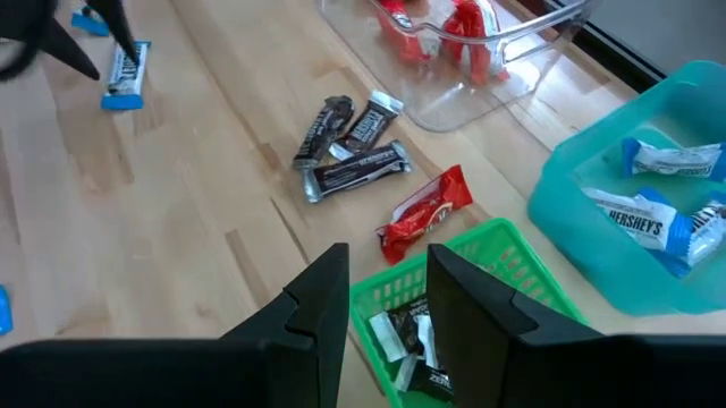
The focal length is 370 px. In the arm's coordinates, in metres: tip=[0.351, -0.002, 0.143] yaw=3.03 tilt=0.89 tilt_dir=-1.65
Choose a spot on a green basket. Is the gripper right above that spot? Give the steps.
Green basket: at (492, 245)
Spot straight below the gripper: (386, 344)
Error right in the picture ≈ 0.069 m
Error up in the picture ≈ 0.057 m
Picture right, in the arm's axes = (cos(yaw), sin(yaw)) = (cos(3.03), sin(3.03)) = (-0.994, 0.111)
Picture up, in the arm's axes = (-sin(yaw), cos(yaw)) = (-0.111, -0.994)
Move = error right * picture right + error up * picture up = 0.069 * (-0.994, 0.111) + 0.057 * (-0.111, -0.994) = (-0.075, -0.049) m
New position = tip + move = (0.351, -0.002) + (-0.075, -0.049) = (0.276, -0.051) m
Distance to move = sqrt((-0.075)^2 + (-0.049)^2) = 0.090 m
Lined up (within 0.02 m)? 0.090 >= 0.02, so no
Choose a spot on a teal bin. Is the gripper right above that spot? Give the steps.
Teal bin: at (674, 117)
Spot straight below the gripper: (386, 344)
Error right in the picture ≈ 0.263 m
Error up in the picture ≈ 0.194 m
Picture right, in the arm's axes = (cos(yaw), sin(yaw)) = (cos(3.03), sin(3.03)) = (-0.994, 0.111)
Picture up, in the arm's axes = (-sin(yaw), cos(yaw)) = (-0.111, -0.994)
Move = error right * picture right + error up * picture up = 0.263 * (-0.994, 0.111) + 0.194 * (-0.111, -0.994) = (-0.283, -0.164) m
New position = tip + move = (0.351, -0.002) + (-0.283, -0.164) = (0.068, -0.166) m
Distance to move = sqrt((-0.283)^2 + (-0.164)^2) = 0.327 m
Lined up (within 0.02 m)? 0.327 >= 0.02, so no
